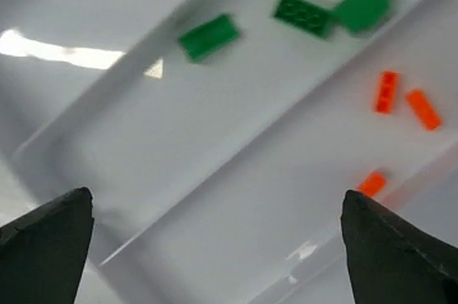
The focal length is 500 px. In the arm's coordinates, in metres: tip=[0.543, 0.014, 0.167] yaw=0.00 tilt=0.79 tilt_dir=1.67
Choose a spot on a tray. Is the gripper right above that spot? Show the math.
Tray: pixel (218, 163)
Spot straight below the gripper: (252, 148)
Offset right in the picture ≈ -0.020 m
Offset up in the picture ≈ -0.009 m
Picture right, in the arm's axes = (cos(yaw), sin(yaw)) = (cos(0.00), sin(0.00)) = (1.000, 0.000)
Picture up, in the arm's axes = (-sin(yaw), cos(yaw)) = (0.000, 1.000)
Move = offset right × picture right + offset up × picture up = -0.020 × (1.000, 0.000) + (-0.009) × (0.000, 1.000) = (-0.020, -0.009) m
New position = tip + move = (0.543, 0.014) + (-0.020, -0.009) = (0.523, 0.005) m
Distance to move = √((-0.020)² + (-0.009)²) = 0.022 m
Lined up (within 0.02 m)? 0.022 ≥ 0.02, so no
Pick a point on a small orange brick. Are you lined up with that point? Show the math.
Small orange brick: pixel (417, 98)
Spot straight below the gripper: (252, 148)
Offset right in the picture ≈ 0.094 m
Offset up in the picture ≈ 0.030 m
Picture right, in the arm's axes = (cos(yaw), sin(yaw)) = (cos(0.00), sin(0.00)) = (1.000, 0.000)
Picture up, in the arm's axes = (-sin(yaw), cos(yaw)) = (0.000, 1.000)
Move = offset right × picture right + offset up × picture up = 0.094 × (1.000, 0.000) + 0.030 × (0.000, 1.000) = (0.094, 0.030) m
New position = tip + move = (0.543, 0.014) + (0.094, 0.030) = (0.637, 0.044) m
Distance to move = √(0.094² + 0.030²) = 0.099 m
Lined up (within 0.02 m)? 0.099 ≥ 0.02, so no
